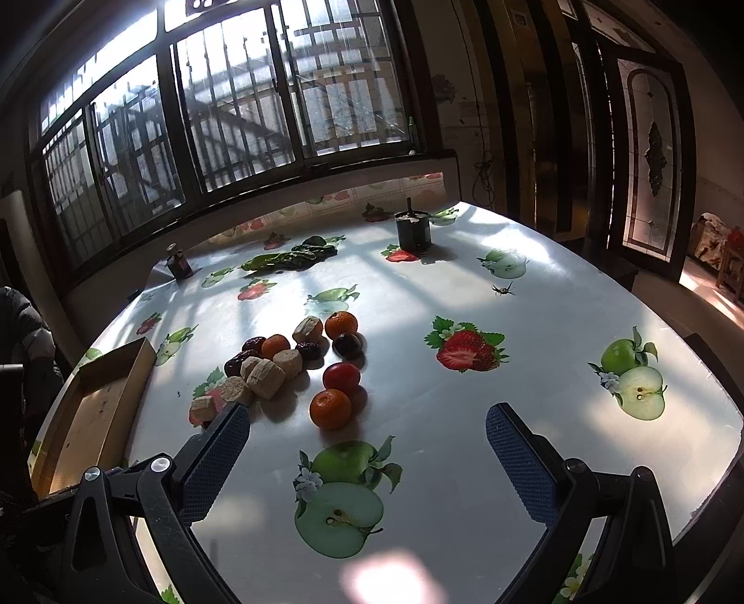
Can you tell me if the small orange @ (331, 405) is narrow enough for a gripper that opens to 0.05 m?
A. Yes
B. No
A.
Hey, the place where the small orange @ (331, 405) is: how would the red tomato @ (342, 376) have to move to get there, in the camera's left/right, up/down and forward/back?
0.006 m left, 0.018 m down and 0.027 m back
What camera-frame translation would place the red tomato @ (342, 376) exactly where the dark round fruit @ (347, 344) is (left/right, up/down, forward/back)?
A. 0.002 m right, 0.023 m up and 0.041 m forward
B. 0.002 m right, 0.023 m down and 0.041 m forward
A.
